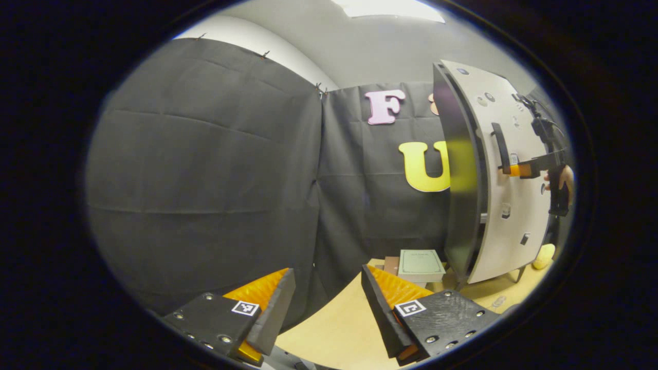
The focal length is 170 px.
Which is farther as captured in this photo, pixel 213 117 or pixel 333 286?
pixel 333 286

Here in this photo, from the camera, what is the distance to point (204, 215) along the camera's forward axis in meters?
0.455

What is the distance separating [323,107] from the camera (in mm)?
1159

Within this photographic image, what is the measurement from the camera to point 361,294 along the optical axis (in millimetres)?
504

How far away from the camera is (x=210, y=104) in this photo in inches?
18.13

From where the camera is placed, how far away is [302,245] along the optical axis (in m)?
0.889

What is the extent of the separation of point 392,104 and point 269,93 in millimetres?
793

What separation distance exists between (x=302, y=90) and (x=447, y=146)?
1.036 m

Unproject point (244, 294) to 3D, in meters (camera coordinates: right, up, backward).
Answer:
(-0.061, -0.089, -0.084)

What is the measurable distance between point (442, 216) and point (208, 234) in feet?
3.584

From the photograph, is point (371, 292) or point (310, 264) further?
point (310, 264)

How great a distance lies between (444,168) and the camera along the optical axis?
73.8 centimetres

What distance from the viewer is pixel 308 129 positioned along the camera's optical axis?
3.411 ft

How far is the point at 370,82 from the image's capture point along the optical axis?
214.9 centimetres

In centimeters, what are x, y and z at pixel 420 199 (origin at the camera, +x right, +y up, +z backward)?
(51.0, -8.0, -80.9)

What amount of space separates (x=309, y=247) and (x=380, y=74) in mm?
2747

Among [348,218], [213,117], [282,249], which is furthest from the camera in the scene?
[348,218]

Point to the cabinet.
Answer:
(506,205)
